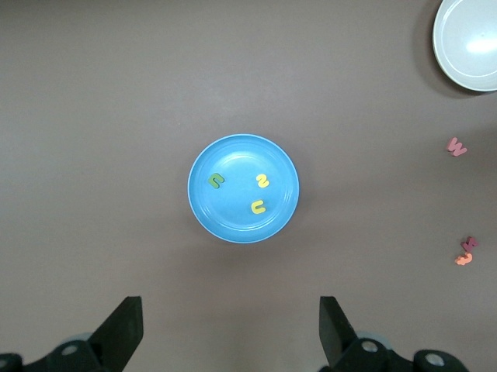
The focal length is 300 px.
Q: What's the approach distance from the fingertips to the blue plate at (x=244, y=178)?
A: That'd be 39.1 cm.
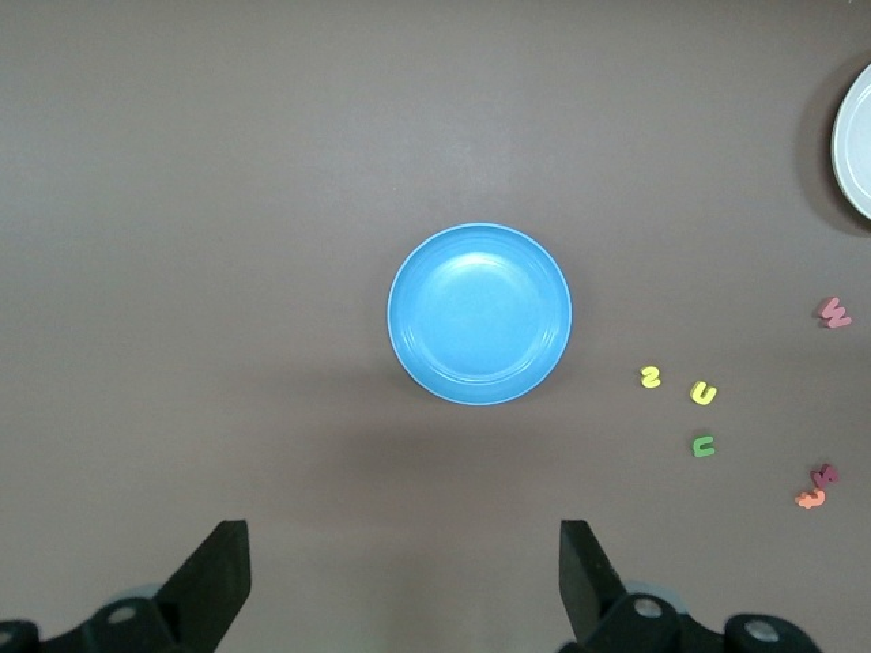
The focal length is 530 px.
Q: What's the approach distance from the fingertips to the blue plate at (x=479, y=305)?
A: That'd be 42.5 cm.
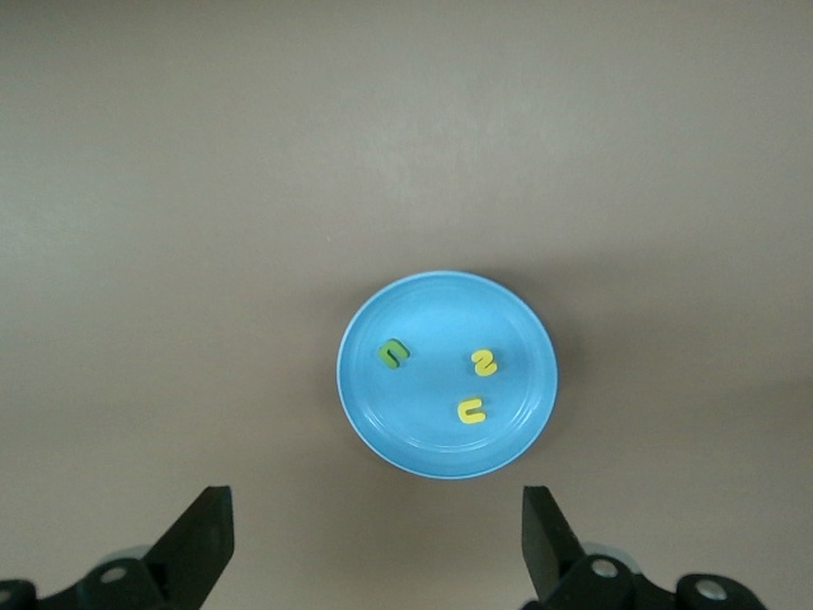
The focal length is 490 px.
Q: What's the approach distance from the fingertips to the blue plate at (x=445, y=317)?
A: That'd be 28.8 cm.
